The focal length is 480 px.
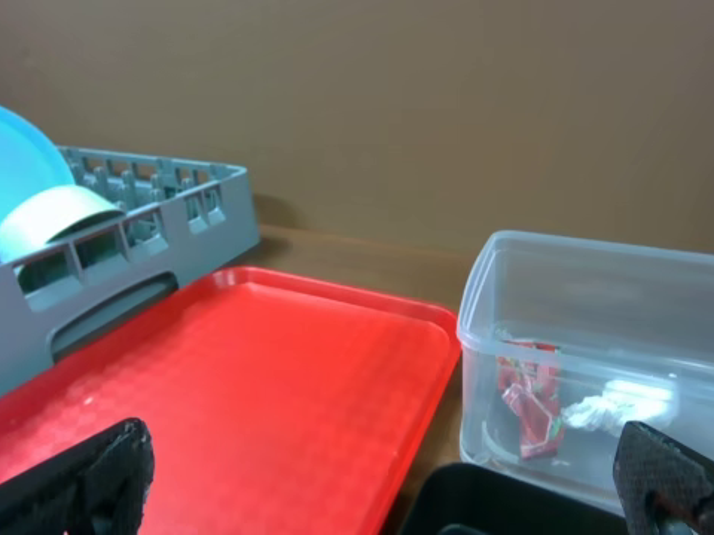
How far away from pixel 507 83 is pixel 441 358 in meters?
0.316

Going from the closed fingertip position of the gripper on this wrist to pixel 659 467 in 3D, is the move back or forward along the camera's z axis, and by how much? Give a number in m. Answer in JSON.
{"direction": "back", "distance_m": 0.017}

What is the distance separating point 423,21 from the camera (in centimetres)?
53.3

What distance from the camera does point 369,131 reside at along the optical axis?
2.009ft

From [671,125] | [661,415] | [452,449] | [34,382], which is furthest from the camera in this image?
[671,125]

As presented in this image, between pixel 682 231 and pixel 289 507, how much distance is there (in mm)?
493

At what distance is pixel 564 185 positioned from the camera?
54.3cm

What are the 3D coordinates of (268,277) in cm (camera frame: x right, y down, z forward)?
(-9.8, 1.1, 54.9)

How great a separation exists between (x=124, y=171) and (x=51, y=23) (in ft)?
0.801

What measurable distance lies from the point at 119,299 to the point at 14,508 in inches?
17.94

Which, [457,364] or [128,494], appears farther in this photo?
[457,364]

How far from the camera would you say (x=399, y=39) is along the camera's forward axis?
55.1 cm

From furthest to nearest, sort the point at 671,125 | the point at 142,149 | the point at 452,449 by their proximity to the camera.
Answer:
the point at 142,149, the point at 671,125, the point at 452,449

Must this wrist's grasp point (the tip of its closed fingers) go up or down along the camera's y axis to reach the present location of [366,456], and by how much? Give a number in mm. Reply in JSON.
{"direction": "down", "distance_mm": 94}

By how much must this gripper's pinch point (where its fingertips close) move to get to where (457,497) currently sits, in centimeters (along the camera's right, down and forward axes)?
(5.2, 9.5, 17.4)

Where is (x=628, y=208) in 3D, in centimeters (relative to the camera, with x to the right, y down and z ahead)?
(30.6, -6.6, 52.6)

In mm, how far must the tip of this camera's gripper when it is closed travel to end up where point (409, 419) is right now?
274

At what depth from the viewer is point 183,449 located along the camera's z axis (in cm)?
33.7

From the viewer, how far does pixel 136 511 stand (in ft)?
0.303

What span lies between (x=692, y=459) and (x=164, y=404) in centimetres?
37.4

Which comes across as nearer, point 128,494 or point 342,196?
point 128,494

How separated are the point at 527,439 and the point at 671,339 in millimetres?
203

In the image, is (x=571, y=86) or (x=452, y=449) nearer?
(x=452, y=449)

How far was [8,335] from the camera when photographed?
15.23 inches

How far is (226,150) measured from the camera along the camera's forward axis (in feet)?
2.331

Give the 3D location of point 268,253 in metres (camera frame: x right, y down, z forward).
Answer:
(-0.115, -0.019, 0.642)

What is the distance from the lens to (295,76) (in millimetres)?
621
